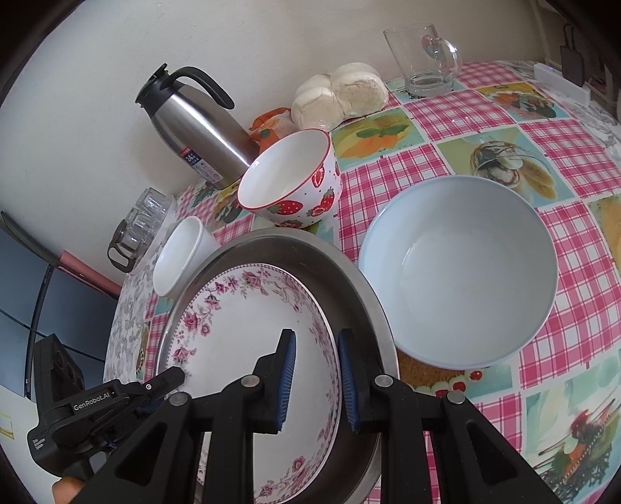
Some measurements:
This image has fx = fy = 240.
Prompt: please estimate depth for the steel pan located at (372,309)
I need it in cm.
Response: 11.1 centimetres.

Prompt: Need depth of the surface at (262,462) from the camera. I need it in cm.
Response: 13.0 centimetres.

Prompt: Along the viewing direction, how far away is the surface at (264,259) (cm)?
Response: 18.1 centimetres.

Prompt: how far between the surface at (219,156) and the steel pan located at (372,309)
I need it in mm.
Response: 399 millimetres.

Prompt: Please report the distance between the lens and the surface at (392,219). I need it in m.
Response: 0.142 metres.

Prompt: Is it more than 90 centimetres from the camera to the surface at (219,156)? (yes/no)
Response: No.

